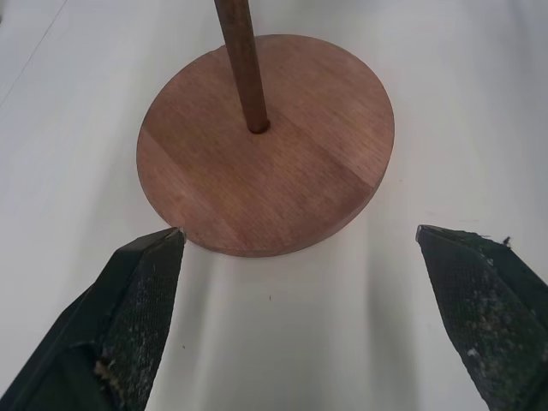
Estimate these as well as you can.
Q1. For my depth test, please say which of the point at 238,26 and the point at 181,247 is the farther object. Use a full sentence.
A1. As for the point at 238,26 and the point at 181,247, the farther away is the point at 238,26.

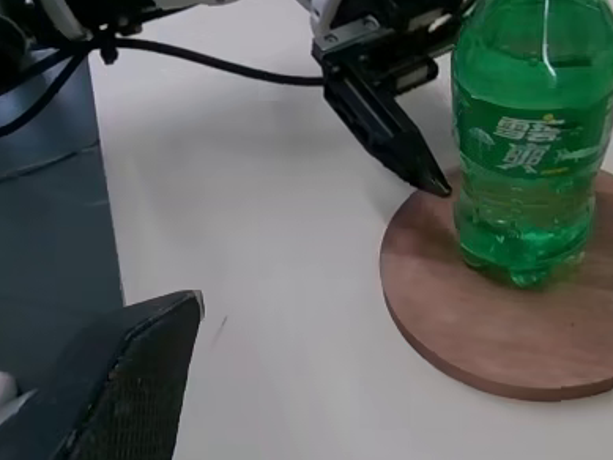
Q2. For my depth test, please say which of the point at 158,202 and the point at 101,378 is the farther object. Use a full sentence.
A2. As for the point at 158,202 and the point at 101,378, the farther away is the point at 158,202.

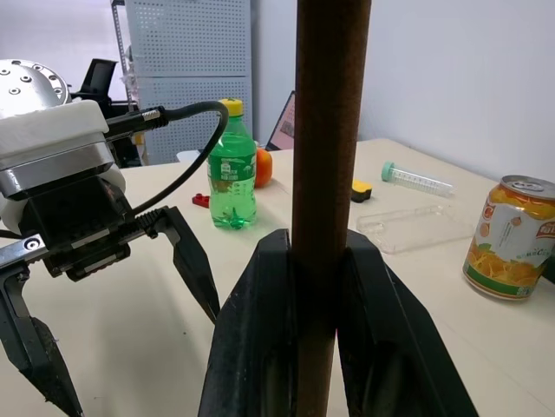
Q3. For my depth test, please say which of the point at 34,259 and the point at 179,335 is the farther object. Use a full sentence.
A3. As for the point at 34,259 and the point at 179,335, the farther away is the point at 179,335.

